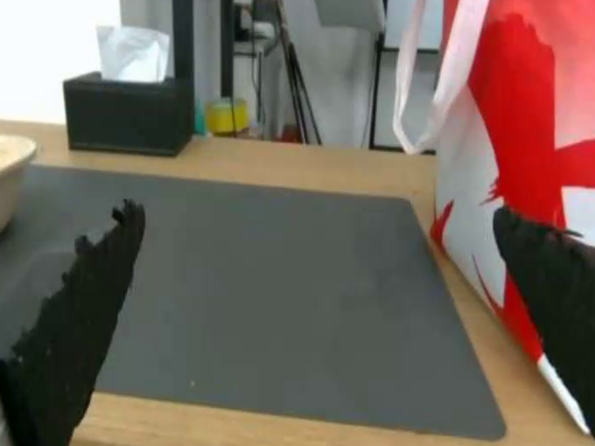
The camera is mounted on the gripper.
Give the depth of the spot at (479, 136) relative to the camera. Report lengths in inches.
Roughly 13.7in.
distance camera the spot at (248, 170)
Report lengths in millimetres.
Roughly 701mm.
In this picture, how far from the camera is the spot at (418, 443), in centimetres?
Roughly 28.5cm.
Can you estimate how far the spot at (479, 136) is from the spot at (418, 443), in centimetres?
Roughly 19.0cm.
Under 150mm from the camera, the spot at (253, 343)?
No.
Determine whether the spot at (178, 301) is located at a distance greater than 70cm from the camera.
No.
